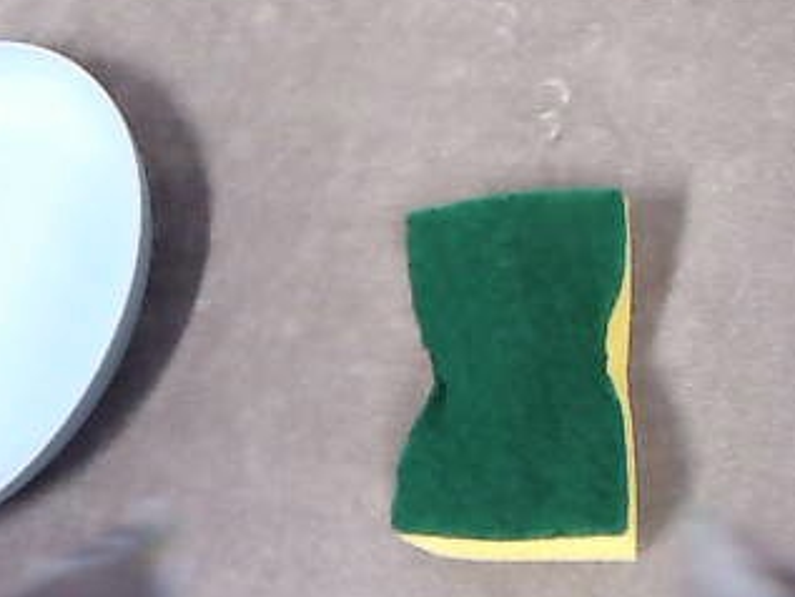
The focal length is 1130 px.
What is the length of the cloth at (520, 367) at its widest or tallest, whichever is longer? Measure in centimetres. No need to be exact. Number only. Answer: 10
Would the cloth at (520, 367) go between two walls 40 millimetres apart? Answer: No
